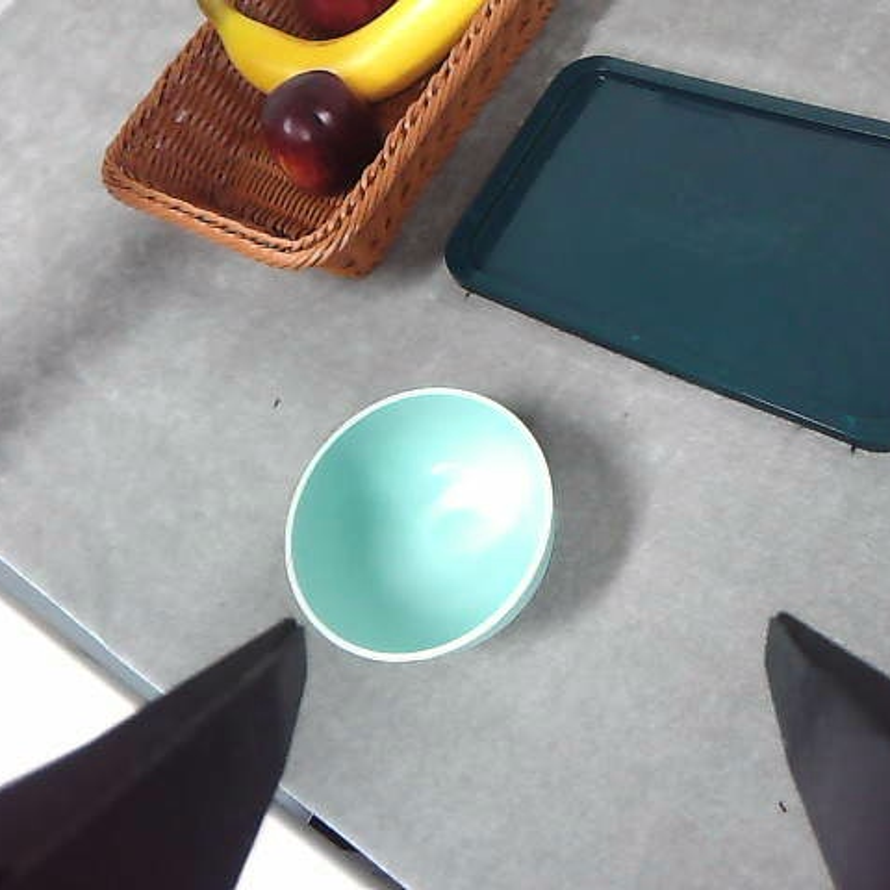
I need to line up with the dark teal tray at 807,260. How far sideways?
5.1 inches to the right
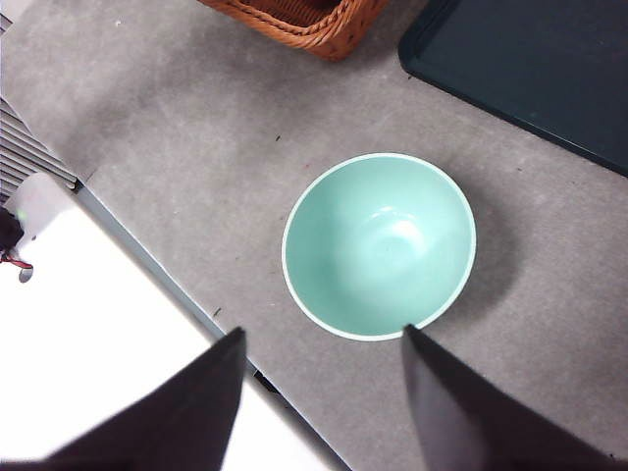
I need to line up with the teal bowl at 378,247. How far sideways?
1.6 inches to the right
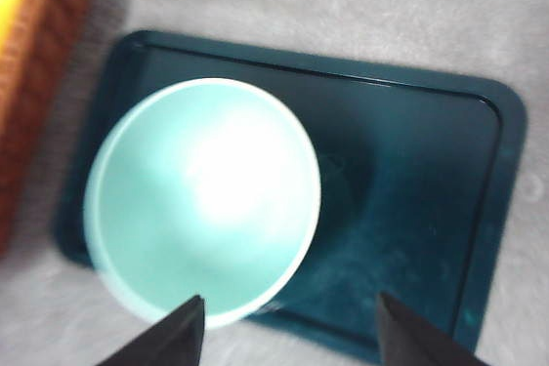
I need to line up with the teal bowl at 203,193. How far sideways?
2.1 inches to the left
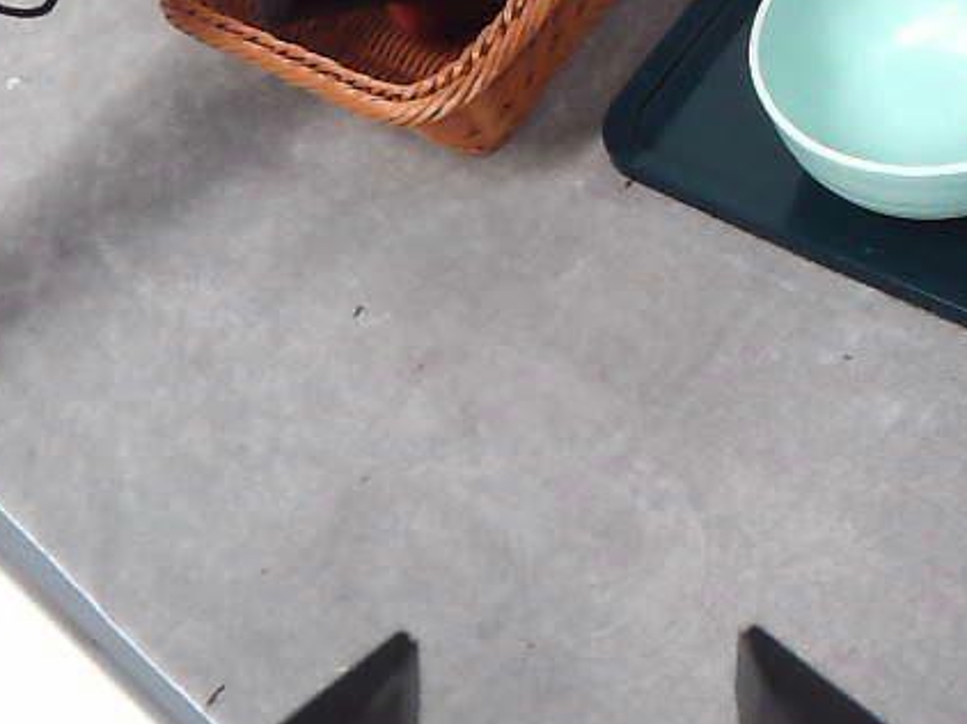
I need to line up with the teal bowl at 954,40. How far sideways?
5.5 inches to the right
